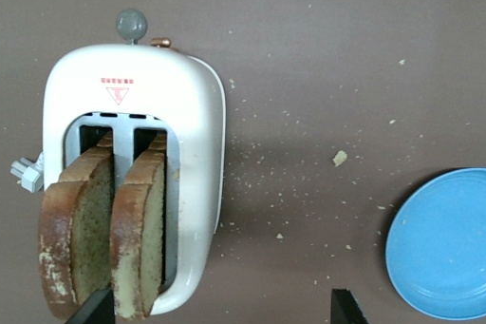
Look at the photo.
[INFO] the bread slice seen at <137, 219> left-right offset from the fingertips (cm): 5.5 left
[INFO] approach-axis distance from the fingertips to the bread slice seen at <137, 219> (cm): 5.6
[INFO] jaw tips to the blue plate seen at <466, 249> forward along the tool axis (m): 0.295
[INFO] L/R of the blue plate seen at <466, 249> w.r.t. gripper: right
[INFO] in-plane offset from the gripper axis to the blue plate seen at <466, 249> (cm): 28.9 right; 8.0 down
